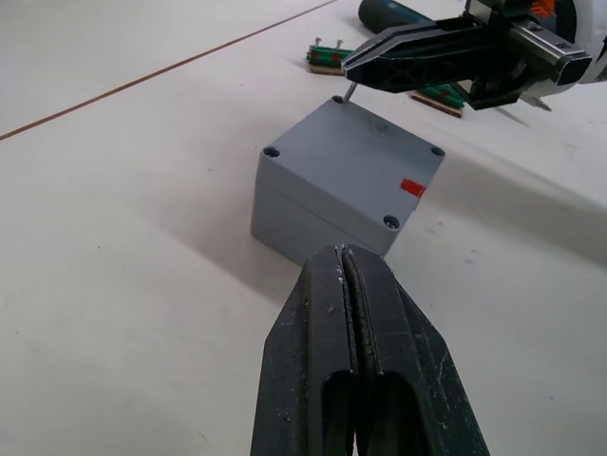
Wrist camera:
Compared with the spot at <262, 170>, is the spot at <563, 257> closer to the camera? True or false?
false
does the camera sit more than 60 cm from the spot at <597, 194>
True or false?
false
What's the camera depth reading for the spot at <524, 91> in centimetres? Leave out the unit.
20.0
